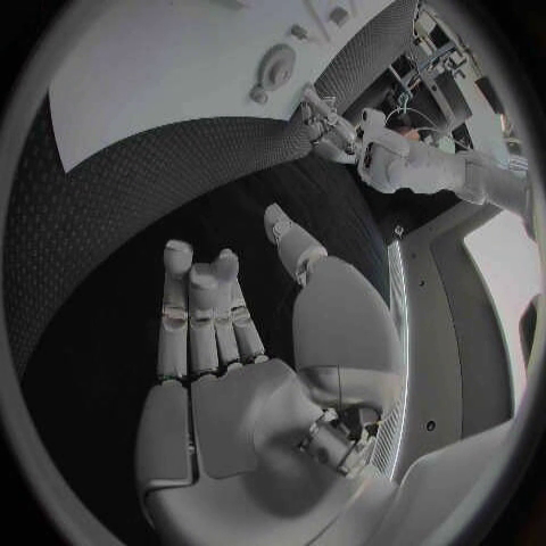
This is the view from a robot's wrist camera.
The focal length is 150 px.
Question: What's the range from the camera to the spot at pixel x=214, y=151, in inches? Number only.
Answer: 8.5

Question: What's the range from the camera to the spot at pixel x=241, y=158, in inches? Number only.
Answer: 11.9

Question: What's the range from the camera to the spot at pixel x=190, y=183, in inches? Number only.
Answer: 9.1

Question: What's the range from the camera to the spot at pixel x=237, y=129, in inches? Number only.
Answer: 8.3

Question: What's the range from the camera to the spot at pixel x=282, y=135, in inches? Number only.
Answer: 13.8

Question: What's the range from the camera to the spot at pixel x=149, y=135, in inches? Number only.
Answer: 4.1

